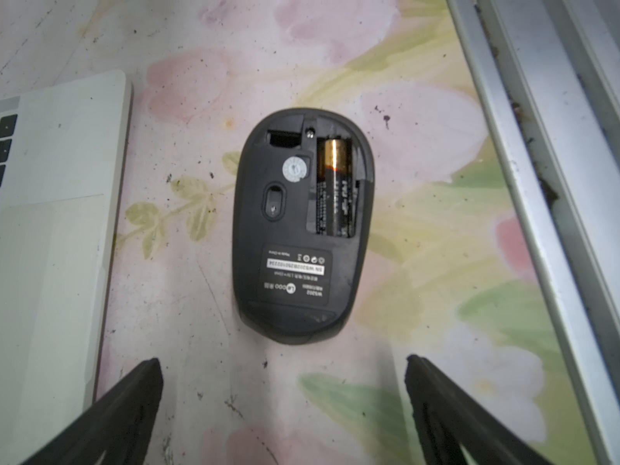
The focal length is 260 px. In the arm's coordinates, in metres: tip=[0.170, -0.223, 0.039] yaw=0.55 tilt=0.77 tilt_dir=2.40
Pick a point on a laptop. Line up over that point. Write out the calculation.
Laptop: at (21, 160)
Going straight down, the gripper lands at: (300, 357)
Error right in the image ≈ -0.189 m
Error up in the image ≈ 0.113 m
Image right, in the arm's axes = (cos(yaw), sin(yaw)) = (cos(0.55), sin(0.55)) = (0.853, 0.523)
Image up, in the arm's axes = (-sin(yaw), cos(yaw)) = (-0.523, 0.853)
Move = error right × image right + error up × image up = -0.189 × (0.853, 0.523) + 0.113 × (-0.523, 0.853) = (-0.220, -0.002) m
Goal = tip + move = (0.170, -0.223) + (-0.220, -0.002) = (-0.050, -0.225) m
Distance to move = √((-0.220)² + (-0.002)²) = 0.220 m
Lined up already (within 0.02 m)? 0.220 ≥ 0.02, so no
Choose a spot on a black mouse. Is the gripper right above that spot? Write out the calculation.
Black mouse: at (305, 171)
Going straight down, the gripper lands at: (300, 357)
Error right in the image ≈ 0.011 m
Error up in the image ≈ 0.073 m
Image right, in the arm's axes = (cos(yaw), sin(yaw)) = (cos(0.55), sin(0.55)) = (0.853, 0.523)
Image up, in the arm's axes = (-sin(yaw), cos(yaw)) = (-0.523, 0.853)
Move = error right × image right + error up × image up = 0.011 × (0.853, 0.523) + 0.073 × (-0.523, 0.853) = (-0.029, 0.068) m
Goal = tip + move = (0.170, -0.223) + (-0.029, 0.068) = (0.141, -0.155) m
Distance to move = √((-0.029)² + 0.068²) = 0.074 m
Lined up (within 0.02 m)? 0.074 ≥ 0.02, so no
